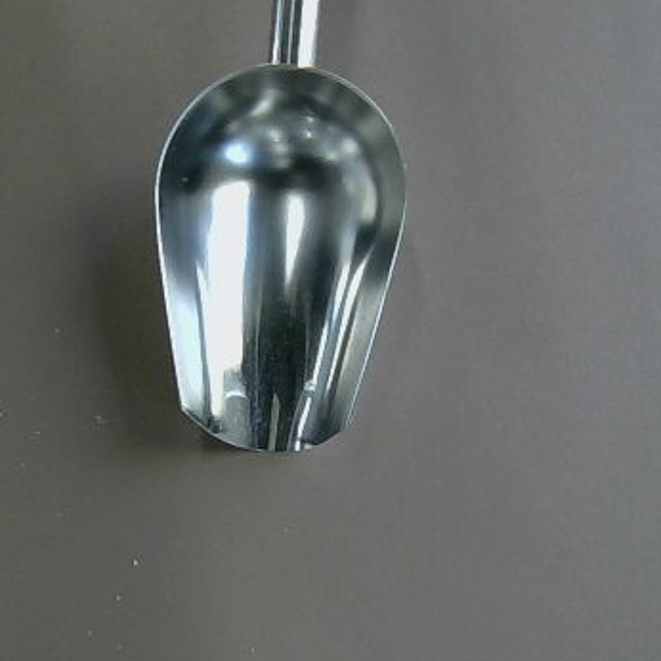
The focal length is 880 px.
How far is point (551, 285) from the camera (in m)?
0.369
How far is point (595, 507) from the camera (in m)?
0.361
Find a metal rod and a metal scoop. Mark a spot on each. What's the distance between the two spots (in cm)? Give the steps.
Metal rod: pixel (293, 44), depth ≈ 33.5 cm
Metal scoop: pixel (281, 182), depth ≈ 35.4 cm
Offset in the image plane ≈ 4.7 cm
Depth offset = 35.4 - 33.5 = 1.9 cm
Distance = √(offset in the image plane² + depth offset²) = √(4.7² + 1.9²) = 5.1 cm
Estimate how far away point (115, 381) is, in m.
0.378
